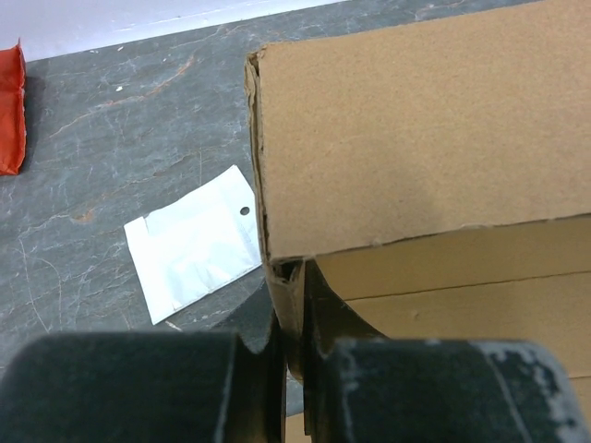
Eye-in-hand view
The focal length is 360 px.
Q1. Estimate the true distance between the spot at pixel (476,121) and the spot at pixel (294,101).
A1. It's about 3.7 cm.

Q2. Need depth of the spot at pixel (152,162) from the camera.
A2. 33.3 cm or so.

Q3. What's the camera depth reading for the spot at pixel (57,107)?
A3. 39.9 cm, roughly.

